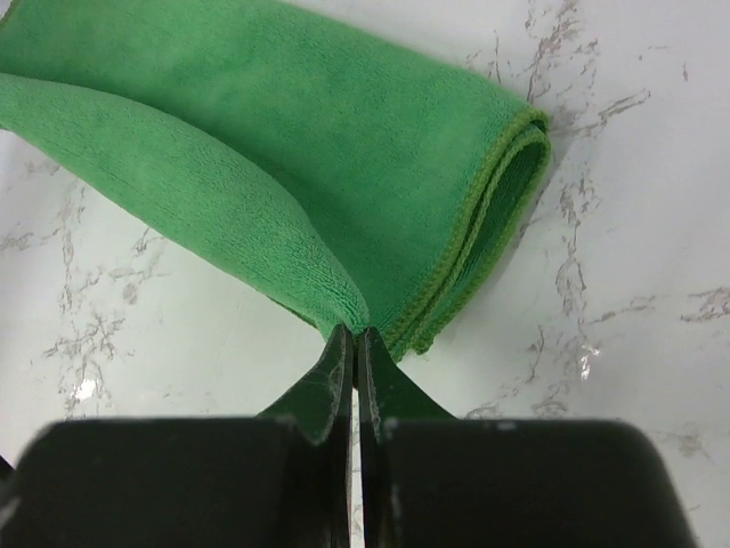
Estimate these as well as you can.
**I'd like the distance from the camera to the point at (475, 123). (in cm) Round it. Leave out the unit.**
17

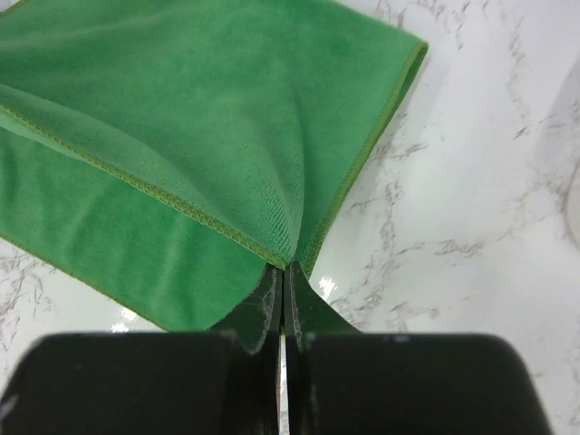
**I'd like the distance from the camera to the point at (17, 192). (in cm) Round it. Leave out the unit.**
28

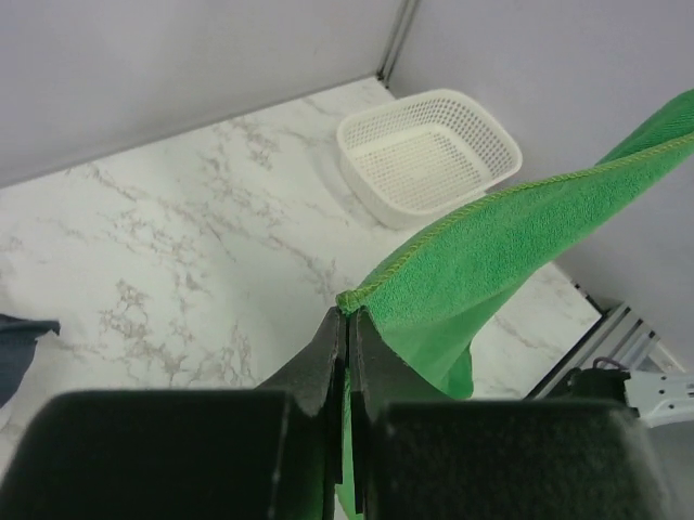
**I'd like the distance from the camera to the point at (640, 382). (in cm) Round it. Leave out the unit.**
53

